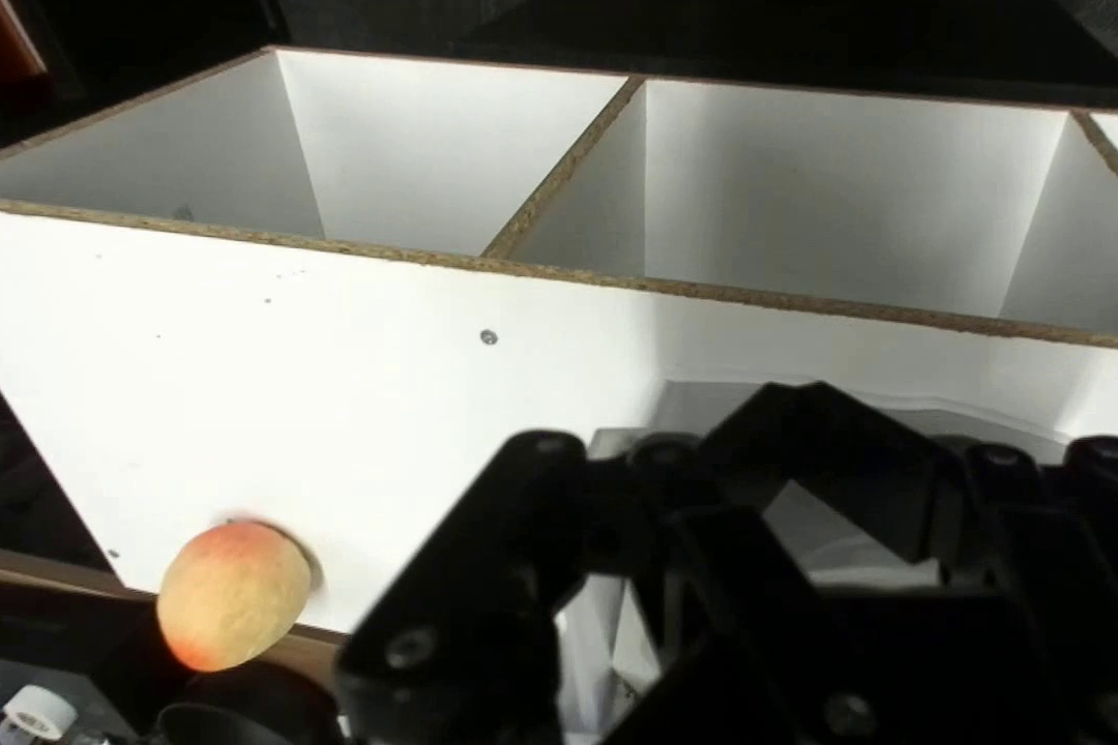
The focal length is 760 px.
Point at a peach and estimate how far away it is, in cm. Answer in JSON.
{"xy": [237, 577], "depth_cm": 41.4}
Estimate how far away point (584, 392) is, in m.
0.339
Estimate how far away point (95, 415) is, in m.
0.425
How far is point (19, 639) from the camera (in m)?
0.678
